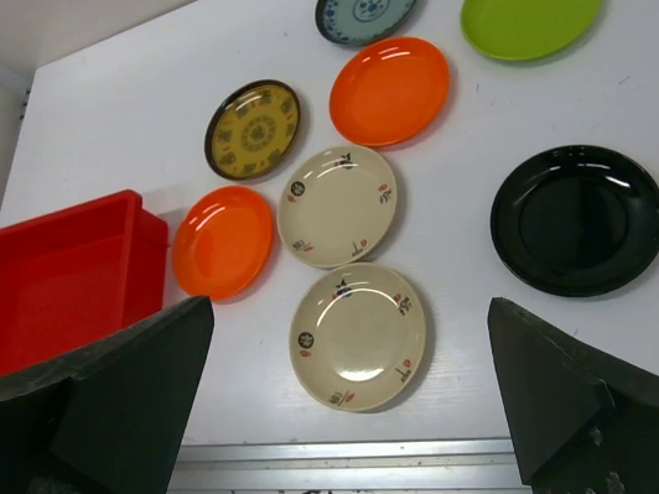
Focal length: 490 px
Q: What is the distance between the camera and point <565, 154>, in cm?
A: roughly 45.8 centimeters
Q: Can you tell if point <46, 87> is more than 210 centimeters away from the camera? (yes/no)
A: no
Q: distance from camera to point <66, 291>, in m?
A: roughly 0.731 meters
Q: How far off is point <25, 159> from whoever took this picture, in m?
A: roughly 0.900 meters
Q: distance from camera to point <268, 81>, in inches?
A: roughly 26.4 inches
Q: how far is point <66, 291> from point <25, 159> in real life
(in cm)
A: roughly 32.0 centimeters
